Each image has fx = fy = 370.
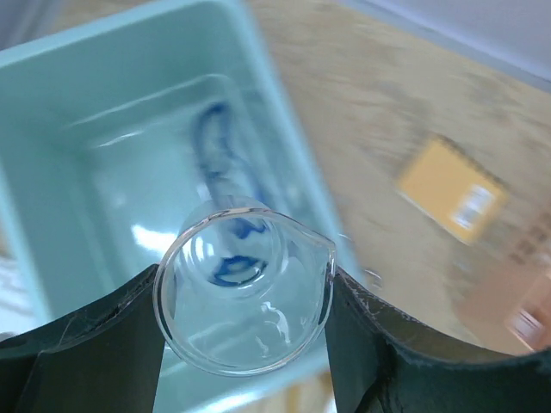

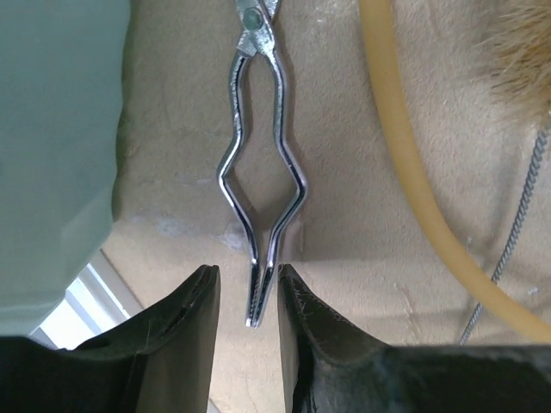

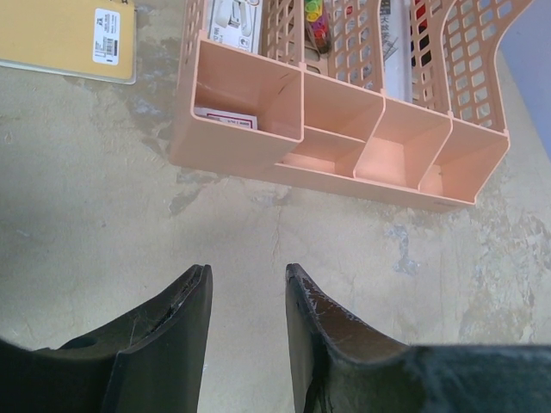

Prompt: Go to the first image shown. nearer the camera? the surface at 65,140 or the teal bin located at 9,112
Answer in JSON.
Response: {"answer": "teal bin located at 9,112"}

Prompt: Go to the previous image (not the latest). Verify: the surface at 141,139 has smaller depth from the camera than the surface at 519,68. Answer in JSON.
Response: {"answer": false}

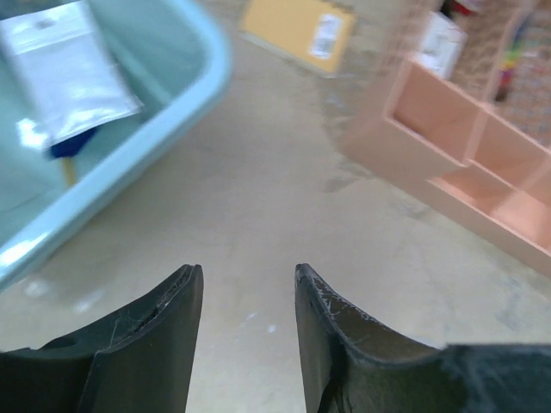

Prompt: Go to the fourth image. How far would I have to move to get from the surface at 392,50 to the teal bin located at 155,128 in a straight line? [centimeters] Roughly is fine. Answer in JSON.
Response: {"answer_cm": 28}

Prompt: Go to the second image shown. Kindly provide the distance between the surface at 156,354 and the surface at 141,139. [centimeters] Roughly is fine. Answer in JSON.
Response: {"answer_cm": 11}

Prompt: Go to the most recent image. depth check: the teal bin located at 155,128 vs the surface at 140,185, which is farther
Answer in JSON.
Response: {"answer": "surface at 140,185"}

